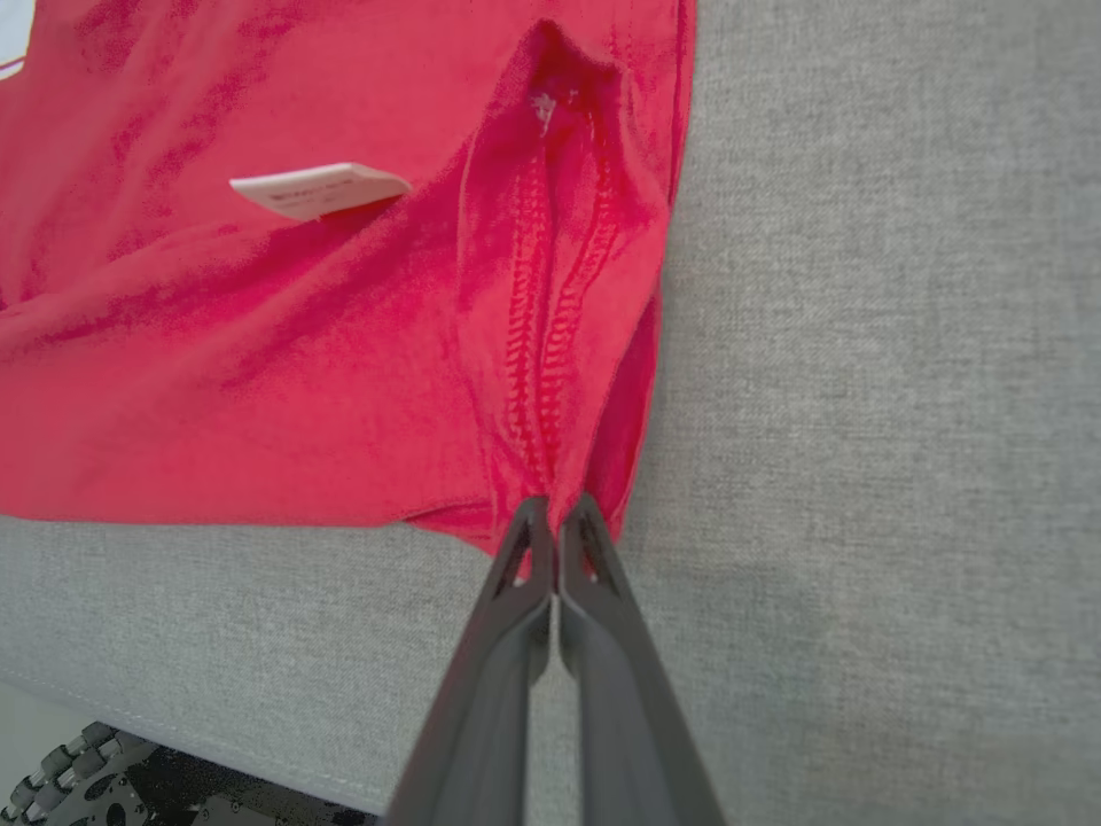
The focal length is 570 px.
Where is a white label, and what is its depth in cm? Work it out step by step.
Position in the image: (317, 191)
Endpoints: (253, 202), (404, 179)
Size in pixels = sqrt((404 - 253)**2 + (202 - 179)**2) = 153 px
Real size ~ 4.3 cm
Depth = focal length * real size / size in pixels = 570 * 4.3 / 153 = 16.0 cm
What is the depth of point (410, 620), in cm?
14.8
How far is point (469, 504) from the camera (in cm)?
14.2
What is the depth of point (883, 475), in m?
0.11
